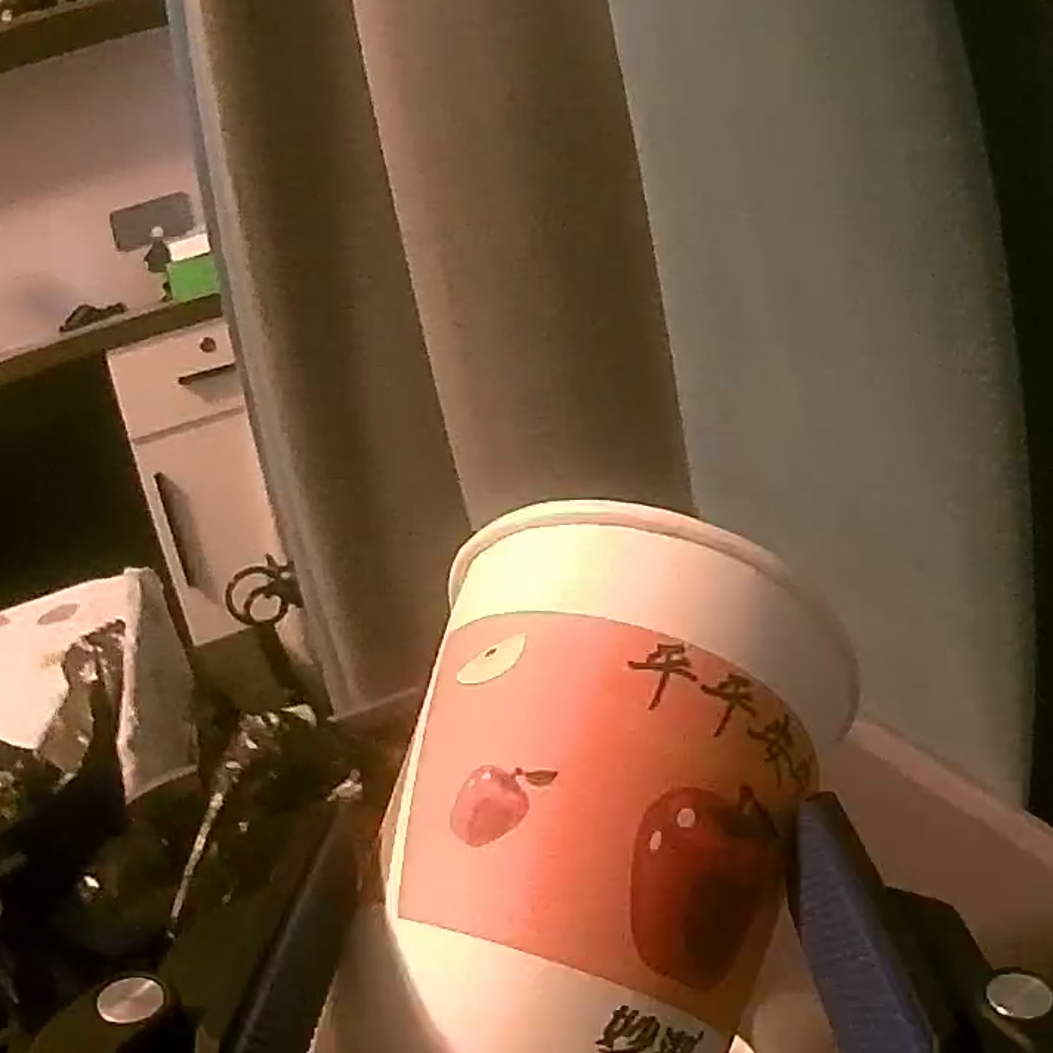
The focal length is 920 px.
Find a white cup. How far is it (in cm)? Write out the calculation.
Pixel: (636, 689)
Opposite edges: (402, 772), (781, 883)
Apparent size = √((781 - 402)² + (883 - 772)²) = 395 px
Physical size ≈ 5.0 cm
Depth = focal length × physical size / apparent size = 920 × 5.0 / 395 = 11.6 cm
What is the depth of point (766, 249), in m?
0.221
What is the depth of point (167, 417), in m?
1.304
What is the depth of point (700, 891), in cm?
10.2
